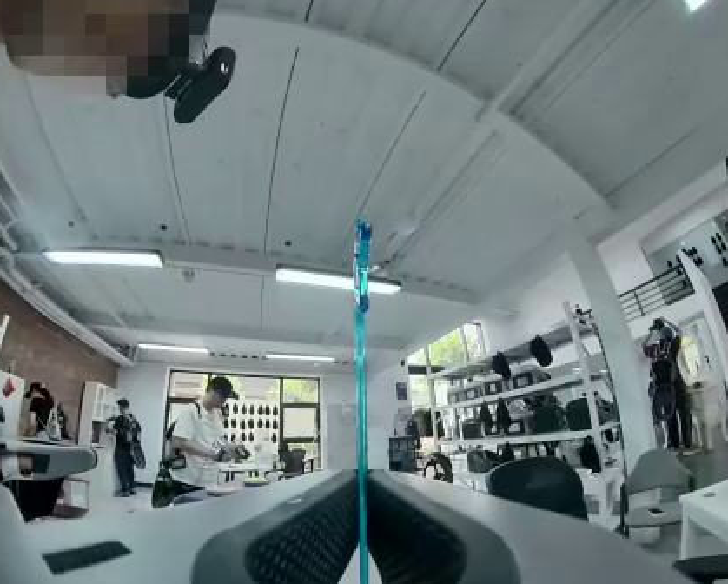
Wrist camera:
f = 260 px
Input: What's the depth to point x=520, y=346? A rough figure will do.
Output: The depth is 211 centimeters.
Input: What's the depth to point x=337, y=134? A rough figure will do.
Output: The depth is 161 centimeters.
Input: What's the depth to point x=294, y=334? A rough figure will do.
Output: The depth is 423 centimeters.
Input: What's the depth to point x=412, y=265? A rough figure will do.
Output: The depth is 288 centimeters.
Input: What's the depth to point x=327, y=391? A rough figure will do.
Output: The depth is 545 centimeters.
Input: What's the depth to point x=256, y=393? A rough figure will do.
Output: The depth is 519 centimeters.
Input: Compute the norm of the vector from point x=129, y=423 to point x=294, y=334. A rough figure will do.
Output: Looks like 323 centimeters.
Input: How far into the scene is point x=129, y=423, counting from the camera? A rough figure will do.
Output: The camera is 312 centimeters from point x=129, y=423.
